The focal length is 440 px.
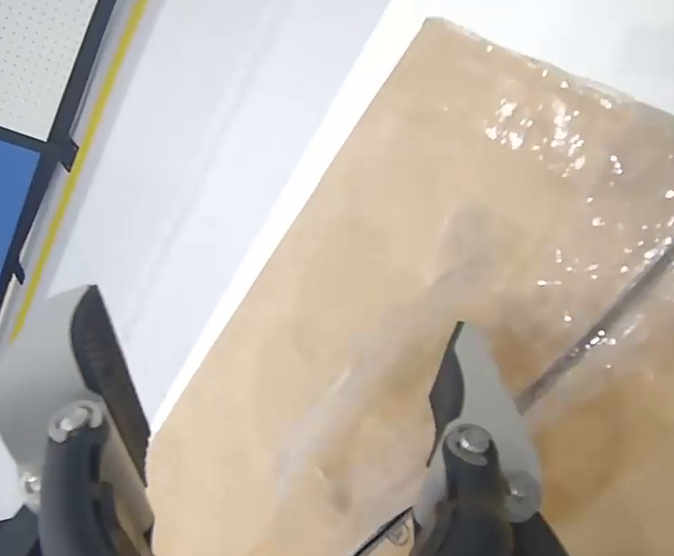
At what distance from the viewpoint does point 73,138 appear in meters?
2.085

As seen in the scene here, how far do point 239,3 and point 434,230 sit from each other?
1.667 meters

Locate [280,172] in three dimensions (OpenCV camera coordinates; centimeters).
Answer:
(-16.3, -30.4, 129.6)

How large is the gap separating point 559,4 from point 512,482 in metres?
0.337

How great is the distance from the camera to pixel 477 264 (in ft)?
0.513

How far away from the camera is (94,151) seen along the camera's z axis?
194.2 centimetres

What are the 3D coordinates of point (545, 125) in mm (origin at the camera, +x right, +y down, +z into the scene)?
(64, -47, 150)

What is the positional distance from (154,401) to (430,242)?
60.68 inches

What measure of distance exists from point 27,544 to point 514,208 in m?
0.157

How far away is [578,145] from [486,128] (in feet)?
0.097

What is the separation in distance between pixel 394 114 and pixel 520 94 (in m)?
0.046

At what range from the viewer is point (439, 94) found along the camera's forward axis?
173 millimetres

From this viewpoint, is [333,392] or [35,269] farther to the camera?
[35,269]

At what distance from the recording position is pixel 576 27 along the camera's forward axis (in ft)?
1.010

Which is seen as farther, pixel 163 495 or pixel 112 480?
pixel 163 495

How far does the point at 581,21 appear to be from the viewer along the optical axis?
30.7 cm

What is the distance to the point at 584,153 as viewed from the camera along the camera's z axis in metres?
0.143

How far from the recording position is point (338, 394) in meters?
0.179

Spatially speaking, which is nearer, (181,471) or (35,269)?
(181,471)

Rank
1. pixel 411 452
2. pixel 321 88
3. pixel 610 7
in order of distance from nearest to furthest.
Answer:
pixel 411 452 → pixel 610 7 → pixel 321 88

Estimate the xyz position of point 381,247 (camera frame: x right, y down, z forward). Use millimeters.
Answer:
(17, -12, 179)

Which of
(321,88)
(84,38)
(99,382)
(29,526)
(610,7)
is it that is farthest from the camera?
(84,38)

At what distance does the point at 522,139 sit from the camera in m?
0.154
